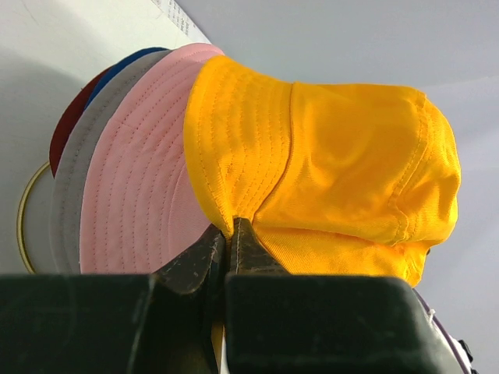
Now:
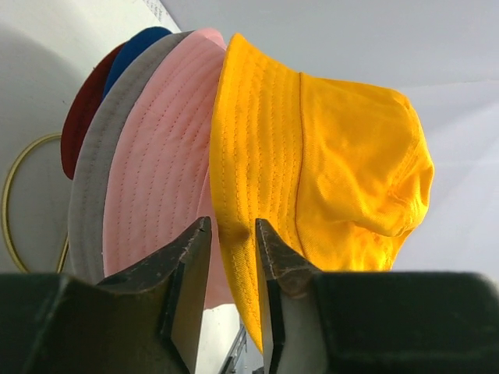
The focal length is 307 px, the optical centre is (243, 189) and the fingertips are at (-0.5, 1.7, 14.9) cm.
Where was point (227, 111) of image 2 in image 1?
[200, 117]
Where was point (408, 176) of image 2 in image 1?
[419, 185]
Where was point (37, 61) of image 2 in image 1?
[54, 83]
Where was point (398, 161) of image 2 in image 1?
[398, 168]
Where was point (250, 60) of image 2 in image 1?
[231, 75]
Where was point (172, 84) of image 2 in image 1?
[150, 98]
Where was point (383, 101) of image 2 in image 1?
[386, 102]
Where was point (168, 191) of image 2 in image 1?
[141, 202]
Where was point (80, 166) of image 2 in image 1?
[58, 179]
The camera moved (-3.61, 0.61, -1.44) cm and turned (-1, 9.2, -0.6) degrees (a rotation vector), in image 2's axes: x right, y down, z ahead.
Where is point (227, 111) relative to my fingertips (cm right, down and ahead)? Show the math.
Match in image 1: (200, 117)
Lens distortion: small
Without the rotation = (200, 117) rotated by (1, -9.2, 0.6) degrees = (149, 108)
Shift in x = 149 − 227 = -78 px
Pixels from centre = 149 − 243 = -94 px
Depth = (focal length × move right − pixels from centre × move ahead) / shift = (307 × (-3.61) − (-94) × (-1.44)) / (-78) = (-1108.27 − 135.36) / (-78) = -1243.63 / (-78) = 15.9 cm
Right of the camera = (x − centre x) × depth / focal length = (227 − 243) × 15.9 / 307 = -0.8 cm
Down from the camera = (y − centre y) × depth / focal length = (111 − 189) × 15.9 / 307 = -4.0 cm
From the fingertips = (right, down, depth) − fingertips = (-0.8, -4.0, 15.9) − (-0.5, 1.7, 14.9) = (-0.3, -5.7, 1.0) cm
Is that point where the fingertips would close? no
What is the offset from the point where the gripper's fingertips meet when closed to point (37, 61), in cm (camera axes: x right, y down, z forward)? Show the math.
Match in image 1: (54, 83)
Lens distortion: small
Without the rotation = (54, 83) rotated by (1, -9.2, 0.6) degrees = (-22, 61)
Shift in x = -22 − 37 = -59 px
Pixels from centre = -22 − 243 = -265 px
Depth = (focal length × move right − pixels from centre × move ahead) / shift = (307 × (-3.61) − (-265) × (-1.44)) / (-59) = (-1108.27 − 381.6) / (-59) = -1489.87 / (-59) = 25.3 cm
Right of the camera ≈ -17.3 cm
Down from the camera ≈ -10.7 cm
From the fingertips = (right, down, depth) − fingertips = (-17.3, -10.7, 25.3) − (-0.5, 1.7, 14.9) = (-16.8, -12.4, 10.4) cm
Is that point where the fingertips would close? no
